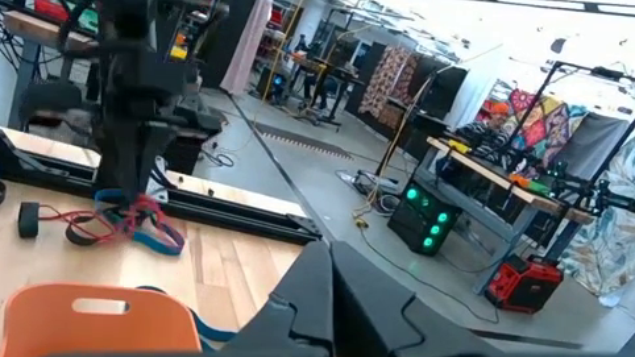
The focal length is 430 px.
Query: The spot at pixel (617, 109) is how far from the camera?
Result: Close to 376 cm.
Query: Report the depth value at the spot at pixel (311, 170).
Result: Depth: 453 cm.
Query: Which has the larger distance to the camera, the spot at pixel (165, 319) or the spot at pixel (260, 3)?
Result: The spot at pixel (260, 3) is more distant.
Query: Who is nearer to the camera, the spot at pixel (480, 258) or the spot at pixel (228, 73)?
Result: Going with the spot at pixel (480, 258).
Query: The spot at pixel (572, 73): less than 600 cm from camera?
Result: yes
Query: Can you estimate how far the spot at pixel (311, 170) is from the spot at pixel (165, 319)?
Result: roughly 416 cm
